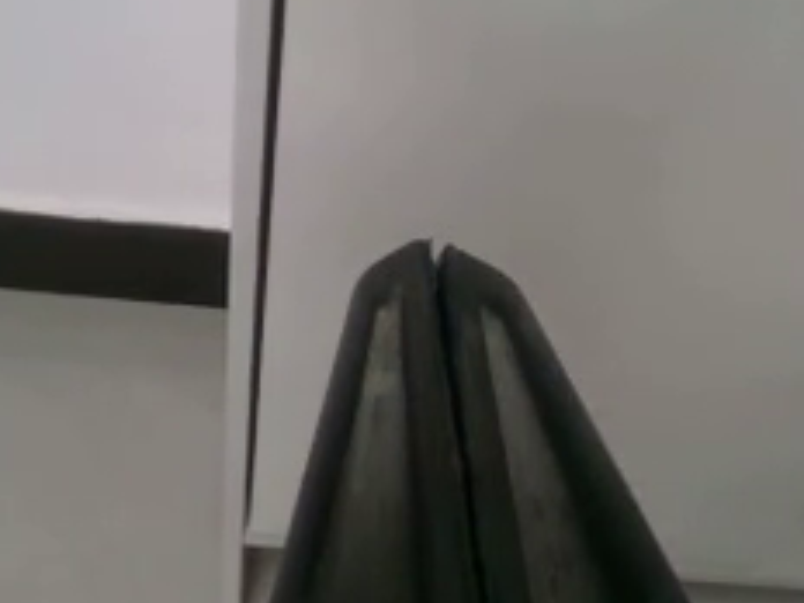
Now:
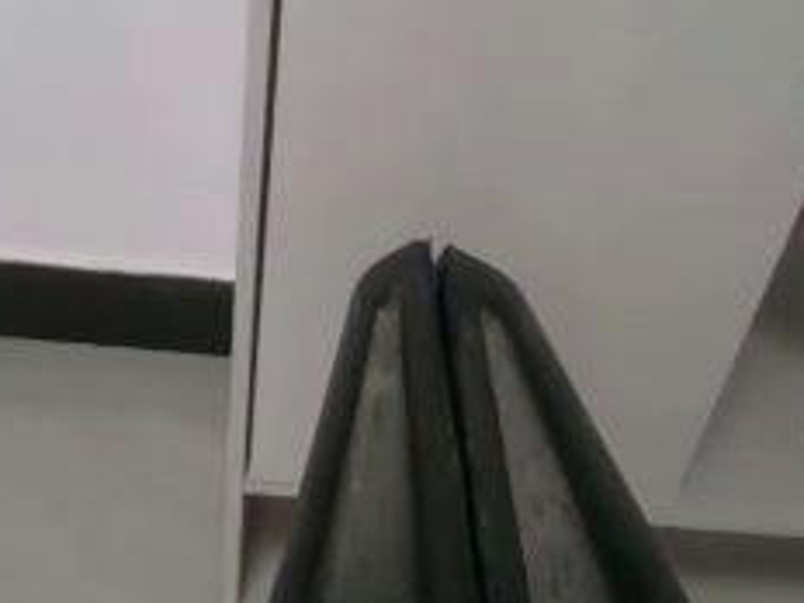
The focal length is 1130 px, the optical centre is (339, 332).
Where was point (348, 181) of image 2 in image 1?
[372, 224]
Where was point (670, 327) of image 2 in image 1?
[783, 393]
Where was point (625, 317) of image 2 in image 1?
[727, 380]
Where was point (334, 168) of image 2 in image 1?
[353, 208]
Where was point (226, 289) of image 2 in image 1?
[229, 243]
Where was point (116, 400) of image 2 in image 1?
[101, 370]
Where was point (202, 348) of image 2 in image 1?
[202, 306]
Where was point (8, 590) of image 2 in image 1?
out of view
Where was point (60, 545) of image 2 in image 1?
[34, 554]
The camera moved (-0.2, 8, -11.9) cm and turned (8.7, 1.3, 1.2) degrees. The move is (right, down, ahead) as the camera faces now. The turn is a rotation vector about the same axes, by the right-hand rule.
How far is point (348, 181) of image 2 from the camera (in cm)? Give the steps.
In image 1: (372, 224)
Lens distortion: small
Corrected for the turn = (372, 224) rotated by (-8.7, -1.3, -1.2) degrees = (346, 396)
Parallax in y = 396 - 181 = 215 px
Pixels from centre = 396 - 332 = 64 px
Depth = (focal length * move down - pixels from centre * move ahead) / parallax = (1130 * 8 - 64 * (-11.9)) / 215 = (9040 - (-761.6)) / 215 = 9801.6 / 215 = 45.6 cm
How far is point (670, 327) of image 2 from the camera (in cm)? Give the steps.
In image 1: (783, 393)
Lens distortion: small
Corrected for the turn = (783, 393) rotated by (-8.7, -1.3, -1.2) degrees = (765, 557)
Parallax in y = 557 - 327 = 230 px
Pixels from centre = 557 - 332 = 225 px
Depth = (focal length * move down - pixels from centre * move ahead) / parallax = (1130 * 8 - 225 * (-11.9)) / 230 = (9040 - (-2677.5)) / 230 = 11717.5 / 230 = 50.9 cm
